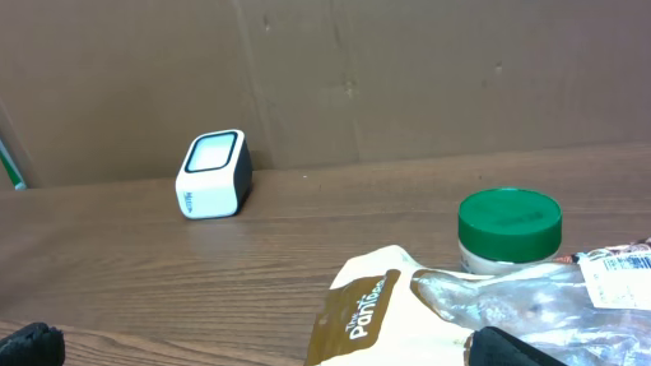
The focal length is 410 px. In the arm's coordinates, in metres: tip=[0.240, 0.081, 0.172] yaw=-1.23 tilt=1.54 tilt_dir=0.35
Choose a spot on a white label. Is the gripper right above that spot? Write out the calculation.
White label: at (636, 281)
Where the gripper would land: below the picture
Error right in the picture: about 0.167 m
Error up in the picture: about 0.101 m
Picture right, in the arm's axes = (cos(yaw), sin(yaw)) = (cos(-1.23), sin(-1.23)) = (0.334, -0.942)
Picture up, in the arm's axes = (-sin(yaw), cos(yaw)) = (0.942, 0.334)
Move = error right * picture right + error up * picture up = 0.167 * (0.334, -0.942) + 0.101 * (0.942, 0.334) = (0.151, -0.124) m
Target = tip + move = (0.240, 0.081) + (0.151, -0.124) = (0.391, -0.043) m
Length of the move = sqrt(0.151^2 + (-0.124)^2) = 0.195 m
Lined up (within 0.02 m)? 0.195 >= 0.02, so no
